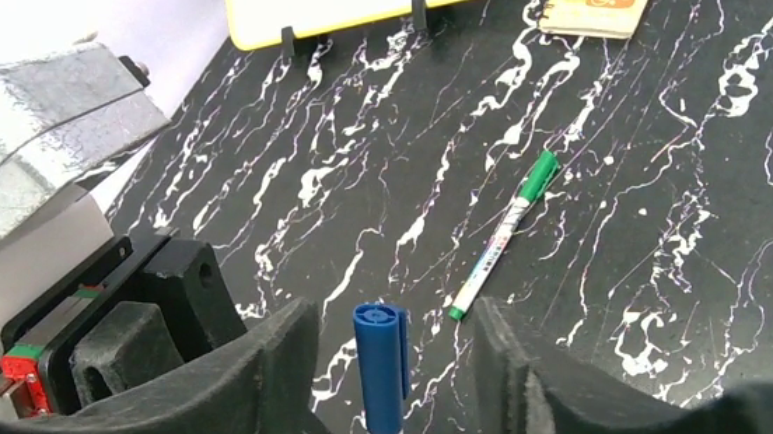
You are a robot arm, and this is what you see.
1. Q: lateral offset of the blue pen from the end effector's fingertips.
left 0.003 metres
